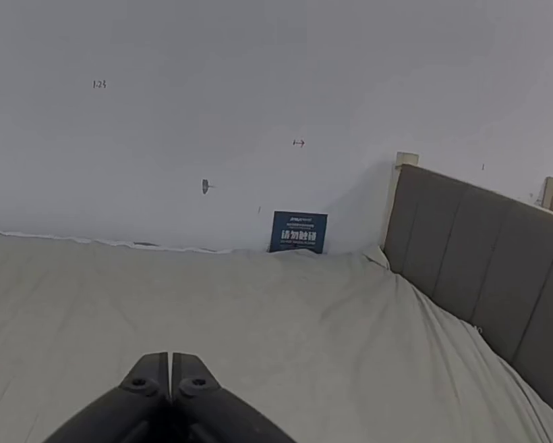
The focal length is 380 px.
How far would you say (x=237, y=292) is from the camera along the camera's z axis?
863 mm

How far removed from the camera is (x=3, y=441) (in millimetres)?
333

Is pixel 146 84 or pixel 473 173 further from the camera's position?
pixel 473 173

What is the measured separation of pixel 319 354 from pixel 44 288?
567 millimetres

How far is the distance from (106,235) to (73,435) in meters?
1.141

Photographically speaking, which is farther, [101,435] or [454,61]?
[454,61]

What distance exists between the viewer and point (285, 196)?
1192mm

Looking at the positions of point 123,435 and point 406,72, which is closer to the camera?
point 123,435

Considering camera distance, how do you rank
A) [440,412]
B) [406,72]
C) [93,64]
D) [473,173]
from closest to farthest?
[440,412]
[93,64]
[406,72]
[473,173]

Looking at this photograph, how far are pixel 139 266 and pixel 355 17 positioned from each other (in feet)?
3.185

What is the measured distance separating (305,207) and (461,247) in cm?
52.4

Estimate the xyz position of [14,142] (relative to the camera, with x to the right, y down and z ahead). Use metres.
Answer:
(-0.785, -0.235, 0.952)

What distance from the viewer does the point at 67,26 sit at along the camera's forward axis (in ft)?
2.935

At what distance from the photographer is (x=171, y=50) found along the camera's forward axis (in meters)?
0.992

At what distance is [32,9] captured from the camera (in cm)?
84.9

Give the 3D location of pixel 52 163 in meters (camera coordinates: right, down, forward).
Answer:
(-0.666, -0.170, 1.000)

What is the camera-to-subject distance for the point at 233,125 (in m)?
1.096

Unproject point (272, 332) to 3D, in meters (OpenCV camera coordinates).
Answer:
(-0.001, 0.208, 0.710)

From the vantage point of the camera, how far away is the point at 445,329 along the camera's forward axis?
0.738m

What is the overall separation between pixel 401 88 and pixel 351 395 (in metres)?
0.968

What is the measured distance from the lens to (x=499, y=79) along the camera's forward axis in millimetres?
1251

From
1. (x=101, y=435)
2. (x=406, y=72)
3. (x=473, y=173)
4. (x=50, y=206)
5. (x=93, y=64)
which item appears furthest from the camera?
(x=473, y=173)

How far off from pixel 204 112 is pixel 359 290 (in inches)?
25.52
